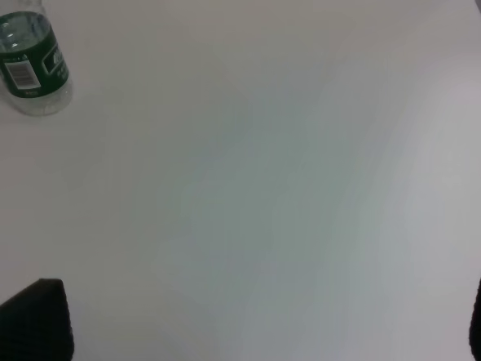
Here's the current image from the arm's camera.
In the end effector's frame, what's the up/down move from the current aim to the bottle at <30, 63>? 2.1 centimeters up
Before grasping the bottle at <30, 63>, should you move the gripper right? no
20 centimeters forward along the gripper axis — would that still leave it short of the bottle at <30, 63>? yes
